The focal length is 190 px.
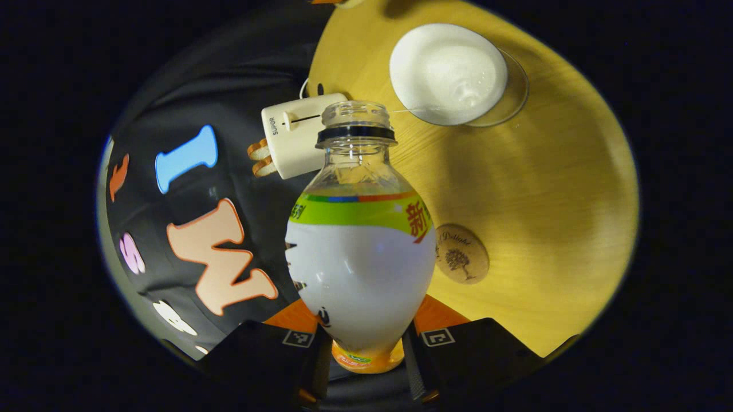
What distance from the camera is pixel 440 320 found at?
7.6 centimetres

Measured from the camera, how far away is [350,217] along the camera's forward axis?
0.06 m

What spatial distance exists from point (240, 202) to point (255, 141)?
0.770ft

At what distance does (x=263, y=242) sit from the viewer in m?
0.50

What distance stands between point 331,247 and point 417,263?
34 millimetres

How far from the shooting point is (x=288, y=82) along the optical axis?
512 millimetres

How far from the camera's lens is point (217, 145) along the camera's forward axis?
17.02 inches

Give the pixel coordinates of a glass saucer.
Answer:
(513, 98)

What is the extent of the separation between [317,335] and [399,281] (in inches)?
2.12

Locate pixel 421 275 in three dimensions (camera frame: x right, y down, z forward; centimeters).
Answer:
(2.2, 3.2, 7.0)

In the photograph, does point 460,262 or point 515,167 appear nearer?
point 515,167

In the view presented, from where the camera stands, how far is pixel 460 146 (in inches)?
6.61

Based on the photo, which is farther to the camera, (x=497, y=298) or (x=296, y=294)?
(x=296, y=294)

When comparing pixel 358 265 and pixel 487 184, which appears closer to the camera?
pixel 358 265

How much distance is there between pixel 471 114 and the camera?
4.26 inches

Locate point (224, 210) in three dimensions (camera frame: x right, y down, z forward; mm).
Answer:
(-452, 7, 452)

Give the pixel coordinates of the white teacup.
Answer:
[448, 73]

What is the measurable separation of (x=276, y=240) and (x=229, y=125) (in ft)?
1.60

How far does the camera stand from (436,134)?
0.19 meters

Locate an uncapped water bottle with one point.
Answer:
(361, 258)

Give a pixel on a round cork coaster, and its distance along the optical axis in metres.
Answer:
[462,262], 0.222 metres
